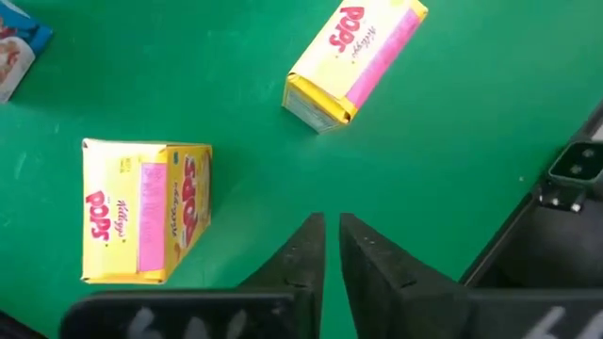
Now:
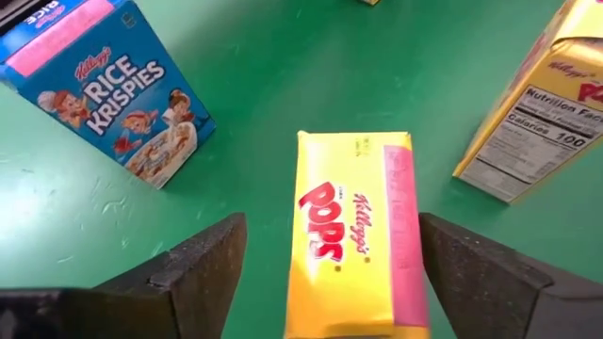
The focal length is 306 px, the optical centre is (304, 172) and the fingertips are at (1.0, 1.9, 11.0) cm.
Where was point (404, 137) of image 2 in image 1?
[158, 153]
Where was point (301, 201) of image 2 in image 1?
[87, 198]
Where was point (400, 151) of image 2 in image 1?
[154, 167]
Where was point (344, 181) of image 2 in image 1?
[111, 190]
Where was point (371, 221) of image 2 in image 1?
[127, 218]
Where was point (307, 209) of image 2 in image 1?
[89, 206]
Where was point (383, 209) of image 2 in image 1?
[136, 210]
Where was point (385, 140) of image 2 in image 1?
[144, 158]
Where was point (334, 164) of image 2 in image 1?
[105, 177]
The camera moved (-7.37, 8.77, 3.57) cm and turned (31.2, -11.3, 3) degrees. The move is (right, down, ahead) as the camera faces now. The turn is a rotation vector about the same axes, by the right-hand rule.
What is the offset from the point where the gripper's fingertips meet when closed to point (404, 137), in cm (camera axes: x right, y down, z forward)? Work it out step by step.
Same point in image 1: (158, 153)
Lens distortion: small
Corrected for the turn = (158, 153) rotated by (-31.2, 11.3, -3) degrees = (218, 334)
Parallax in y = 334 - 137 = 197 px
Pixels from centre = 334 - 172 = 162 px
Depth = (focal length · move down - pixels from centre · move ahead) / parallax = (306 · 8.77 - 162 · 3.57) / 197 = (2683.62 - 578.34) / 197 = 2105.28 / 197 = 10.7 cm
Right of the camera = (x - centre x) · depth / focal length = (404 - 304) · 10.7 / 306 = 3.5 cm
Down from the camera = (y - centre y) · depth / focal length = (137 - 172) · 10.7 / 306 = -1.2 cm
Offset = (right, down, depth) - fingertips = (3.5, -1.2, 10.7) - (1.0, 1.9, 11.0) = (2.5, -3.1, -0.3) cm
Between the fingers? no
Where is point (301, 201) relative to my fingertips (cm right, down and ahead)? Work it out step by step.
Same point in image 1: (87, 198)
Lens distortion: small
Corrected for the turn = (87, 198) rotated by (-31.2, 11.3, -3) degrees = (139, 391)
Parallax in y = 391 - 201 = 190 px
Pixels from centre = 391 - 172 = 219 px
Depth = (focal length · move down - pixels from centre · move ahead) / parallax = (306 · 8.77 - 219 · 3.57) / 190 = (2683.62 - 781.83) / 190 = 1901.79 / 190 = 10.0 cm
Right of the camera = (x - centre x) · depth / focal length = (301 - 304) · 10.0 / 306 = -0.1 cm
Down from the camera = (y - centre y) · depth / focal length = (201 - 172) · 10.0 / 306 = 0.9 cm
Offset = (right, down, depth) - fingertips = (-0.1, 0.9, 10.0) - (1.0, 1.9, 11.0) = (-1.1, -1.0, -1.0) cm
Between the fingers? maybe
